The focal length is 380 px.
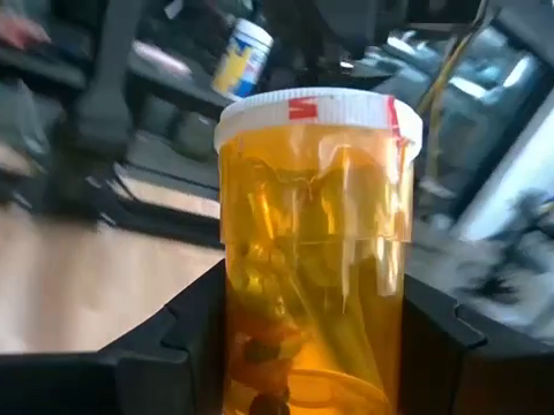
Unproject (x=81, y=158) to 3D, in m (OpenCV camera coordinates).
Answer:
(-0.263, -0.066, 0.496)

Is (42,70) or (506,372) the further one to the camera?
(42,70)

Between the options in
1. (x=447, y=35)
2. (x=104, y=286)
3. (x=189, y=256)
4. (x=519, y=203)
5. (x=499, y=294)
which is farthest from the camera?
(x=519, y=203)

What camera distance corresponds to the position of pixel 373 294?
72mm

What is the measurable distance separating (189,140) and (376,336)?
358.9 centimetres

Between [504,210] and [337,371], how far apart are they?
4.251 metres

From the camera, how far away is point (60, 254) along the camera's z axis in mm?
451

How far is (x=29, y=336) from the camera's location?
0.341m

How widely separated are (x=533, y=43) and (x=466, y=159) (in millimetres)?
1115

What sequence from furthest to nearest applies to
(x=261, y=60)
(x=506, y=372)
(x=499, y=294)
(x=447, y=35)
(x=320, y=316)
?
(x=499, y=294) → (x=261, y=60) → (x=447, y=35) → (x=320, y=316) → (x=506, y=372)

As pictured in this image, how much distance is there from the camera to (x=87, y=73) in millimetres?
466

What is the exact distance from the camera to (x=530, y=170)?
11.590 feet

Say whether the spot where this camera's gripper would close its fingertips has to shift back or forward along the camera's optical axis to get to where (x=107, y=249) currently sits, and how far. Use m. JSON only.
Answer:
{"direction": "forward", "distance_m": 0.389}

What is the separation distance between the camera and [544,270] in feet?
10.386

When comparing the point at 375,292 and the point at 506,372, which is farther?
the point at 375,292

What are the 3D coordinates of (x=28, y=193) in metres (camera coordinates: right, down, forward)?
(-0.332, -0.019, 0.490)

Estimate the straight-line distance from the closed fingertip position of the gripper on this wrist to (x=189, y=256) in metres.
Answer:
0.488

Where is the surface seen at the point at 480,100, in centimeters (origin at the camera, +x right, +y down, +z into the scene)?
(190.3, -99.7, 351.9)

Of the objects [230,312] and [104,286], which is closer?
[230,312]

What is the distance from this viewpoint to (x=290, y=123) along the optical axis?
2.82 inches

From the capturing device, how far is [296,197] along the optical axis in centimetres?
7.1

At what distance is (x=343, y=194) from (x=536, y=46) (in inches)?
163.40

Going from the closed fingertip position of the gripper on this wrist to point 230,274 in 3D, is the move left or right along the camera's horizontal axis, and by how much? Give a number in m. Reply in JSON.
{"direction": "left", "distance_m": 0.019}

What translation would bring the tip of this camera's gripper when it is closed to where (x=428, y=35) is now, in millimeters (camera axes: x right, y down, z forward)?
(75, -114, 98)

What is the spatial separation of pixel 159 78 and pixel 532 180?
374.7cm

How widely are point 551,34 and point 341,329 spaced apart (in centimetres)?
419.1

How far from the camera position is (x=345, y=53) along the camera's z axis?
193 mm
